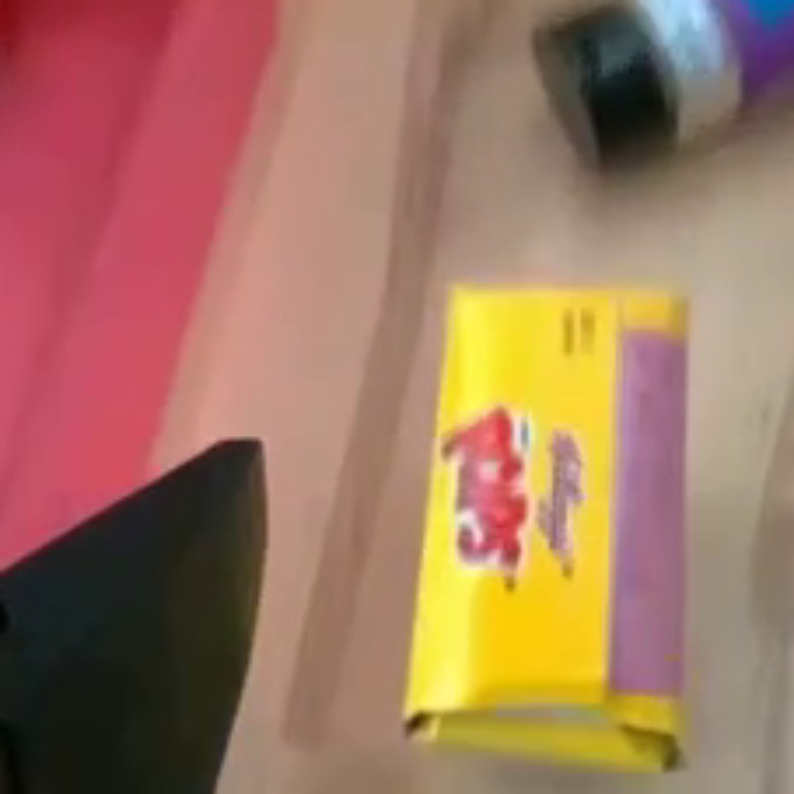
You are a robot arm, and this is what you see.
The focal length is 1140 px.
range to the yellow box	16 centimetres
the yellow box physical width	4 centimetres
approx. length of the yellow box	7 centimetres
